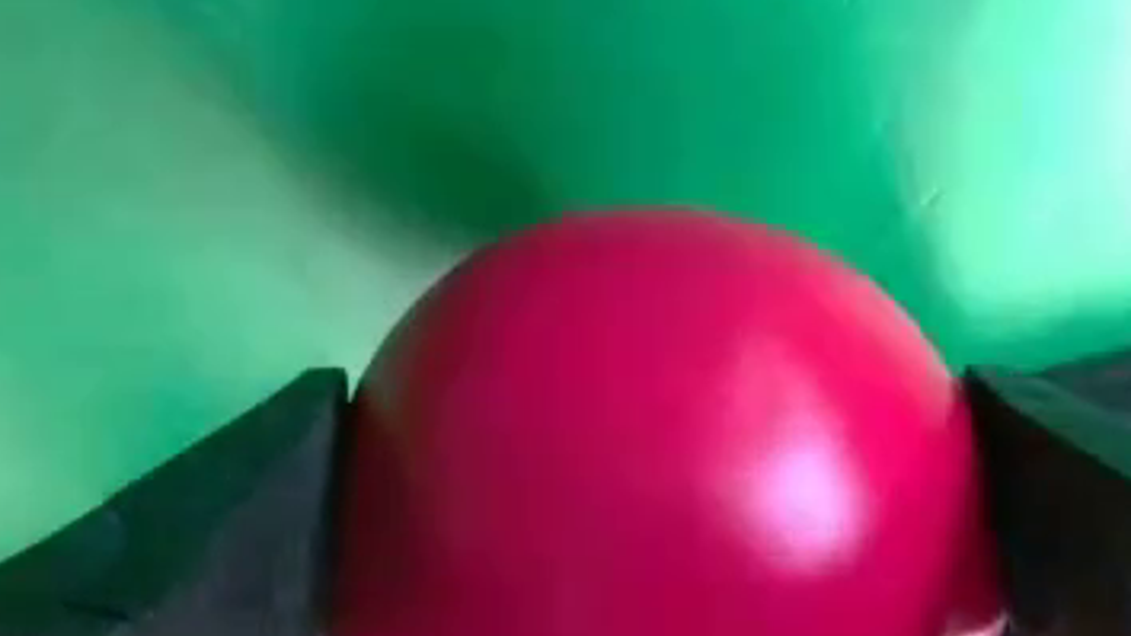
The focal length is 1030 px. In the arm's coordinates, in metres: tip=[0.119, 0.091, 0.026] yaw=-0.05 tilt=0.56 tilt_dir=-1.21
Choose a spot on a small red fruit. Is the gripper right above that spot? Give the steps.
Small red fruit: at (653, 509)
Spot straight below the gripper: (686, 409)
Gap right in the picture ~ -0.010 m
Gap up in the picture ~ 0.019 m (measured in the arm's xy plane; from this camera angle, the point appears below the landing spot)
Picture right, in the arm's axes = (cos(yaw), sin(yaw)) = (cos(-0.05), sin(-0.05)) = (0.999, -0.050)
Picture up, in the arm's axes = (-sin(yaw), cos(yaw)) = (0.050, 0.999)
Move = gap right * picture right + gap up * picture up = -0.010 * (0.999, -0.050) + 0.019 * (0.050, 0.999) = (-0.009, 0.019) m
Goal = tip + move = (0.119, 0.091) + (-0.009, 0.019) = (0.110, 0.110) m
Distance to move = sqrt((-0.009)**2 + 0.019**2) = 0.021 m
Lined up (within 0.02 m)? 0.021 >= 0.02, so no
